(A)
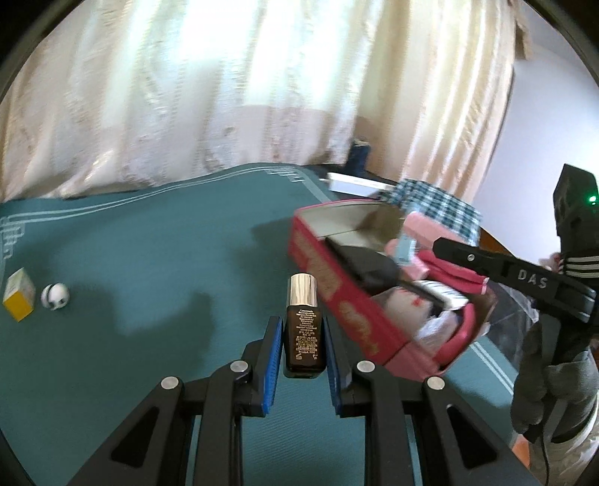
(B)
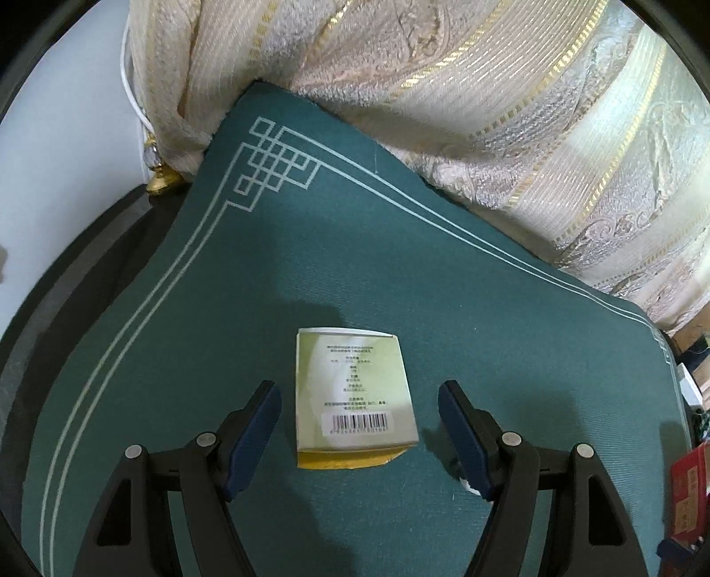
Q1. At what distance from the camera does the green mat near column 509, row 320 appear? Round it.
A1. 0.21 meters.

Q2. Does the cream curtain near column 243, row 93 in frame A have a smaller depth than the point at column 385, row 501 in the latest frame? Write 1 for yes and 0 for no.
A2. 0

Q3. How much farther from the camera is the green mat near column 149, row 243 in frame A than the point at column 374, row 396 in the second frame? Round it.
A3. 0.18 meters.

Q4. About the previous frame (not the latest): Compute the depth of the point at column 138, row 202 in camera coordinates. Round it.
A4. 0.35 meters.

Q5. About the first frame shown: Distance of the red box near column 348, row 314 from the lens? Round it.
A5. 0.22 meters.

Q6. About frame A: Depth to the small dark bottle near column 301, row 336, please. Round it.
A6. 0.11 meters.

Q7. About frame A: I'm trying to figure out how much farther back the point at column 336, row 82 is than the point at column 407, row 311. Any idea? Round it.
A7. 0.25 meters.

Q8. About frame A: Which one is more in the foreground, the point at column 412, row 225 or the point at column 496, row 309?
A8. The point at column 412, row 225.

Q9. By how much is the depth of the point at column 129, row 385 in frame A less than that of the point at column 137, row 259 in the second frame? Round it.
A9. 0.03 meters.

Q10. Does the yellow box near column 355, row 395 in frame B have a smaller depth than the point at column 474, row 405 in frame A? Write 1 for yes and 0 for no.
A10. 1

